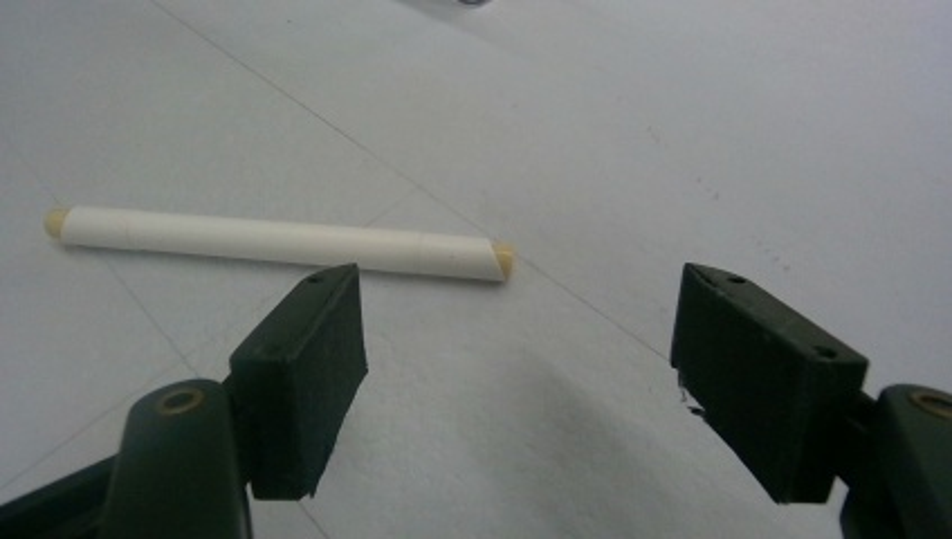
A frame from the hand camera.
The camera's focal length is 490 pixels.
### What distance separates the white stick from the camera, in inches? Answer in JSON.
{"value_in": 5.9}

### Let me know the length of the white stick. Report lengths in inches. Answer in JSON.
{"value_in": 5.8}

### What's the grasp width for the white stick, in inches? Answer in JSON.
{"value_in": 0.5}

